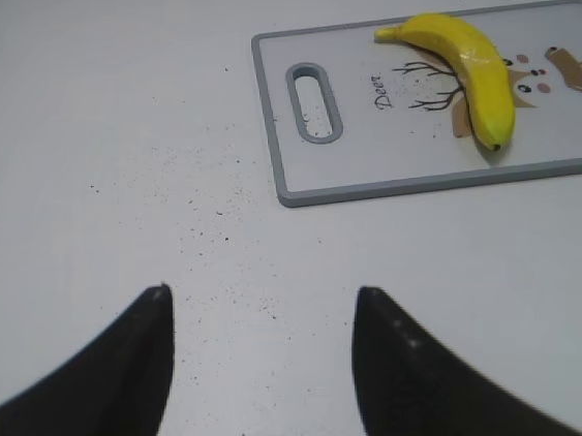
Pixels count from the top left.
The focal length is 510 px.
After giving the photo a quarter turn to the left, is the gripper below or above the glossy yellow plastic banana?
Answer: below
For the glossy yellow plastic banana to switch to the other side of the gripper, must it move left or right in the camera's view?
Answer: left
